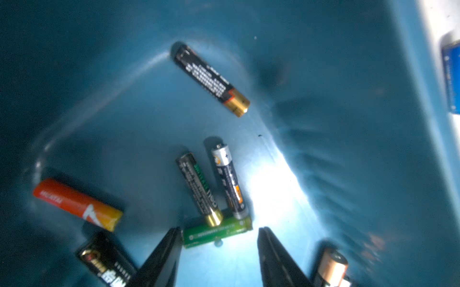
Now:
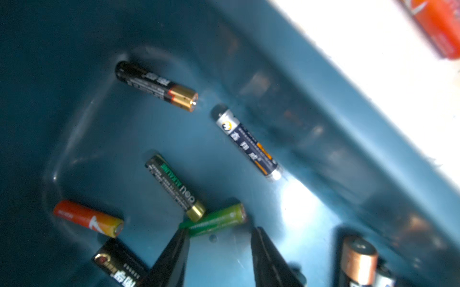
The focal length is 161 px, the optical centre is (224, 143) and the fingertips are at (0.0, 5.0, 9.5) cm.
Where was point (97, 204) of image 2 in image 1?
[94, 190]
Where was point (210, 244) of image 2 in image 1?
[215, 249]
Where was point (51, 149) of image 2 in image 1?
[56, 116]
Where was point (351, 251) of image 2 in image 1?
[331, 260]
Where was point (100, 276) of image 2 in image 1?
[81, 273]
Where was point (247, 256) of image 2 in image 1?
[248, 262]
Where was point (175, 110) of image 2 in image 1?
[224, 111]
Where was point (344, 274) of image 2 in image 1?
[320, 278]
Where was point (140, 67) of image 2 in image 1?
[197, 57]
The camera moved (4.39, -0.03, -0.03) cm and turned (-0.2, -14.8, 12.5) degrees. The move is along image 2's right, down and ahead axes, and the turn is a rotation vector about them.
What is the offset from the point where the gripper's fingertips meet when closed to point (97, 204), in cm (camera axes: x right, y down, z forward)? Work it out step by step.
Match in image 1: (94, 190)
Lens distortion: small
Corrected for the turn = (94, 190) rotated by (0.2, 14.8, -12.5) degrees = (162, 202)
Disparity in x = 162 - 97 = 65 px
Pixels from centre = 162 - 224 = -62 px
Depth = (focal length · move right - pixels from centre · move ahead) / disparity = (161 · 4.39 - (-62) · (-0.03)) / 65 = (706.79 - 1.86) / 65 = 704.93 / 65 = 10.8 cm
Right of the camera ≈ -8.5 cm
Down from the camera ≈ 3.8 cm
From the fingertips = (right, down, depth) - fingertips = (-8.5, 3.8, 10.8) - (0.0, 5.0, 9.5) = (-8.5, -1.2, 1.3) cm
Would closing now pinch that exact spot? no
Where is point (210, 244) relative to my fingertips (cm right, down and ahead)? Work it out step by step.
Match in image 1: (215, 249)
Lens distortion: small
Corrected for the turn = (215, 249) rotated by (0.2, 14.8, -12.5) degrees = (281, 247)
Disparity in x = 281 - 210 = 71 px
Pixels from centre = 281 - 224 = 57 px
Depth = (focal length · move right - pixels from centre · move ahead) / disparity = (161 · 4.39 - 57 · (-0.03)) / 71 = (706.79 - (-1.71)) / 71 = 708.5 / 71 = 10.0 cm
Right of the camera ≈ -0.9 cm
Down from the camera ≈ 5.9 cm
From the fingertips = (right, down, depth) - fingertips = (-0.9, 5.9, 10.0) - (0.0, 5.0, 9.5) = (-0.9, 0.9, 0.5) cm
Would closing now pinch that exact spot? yes
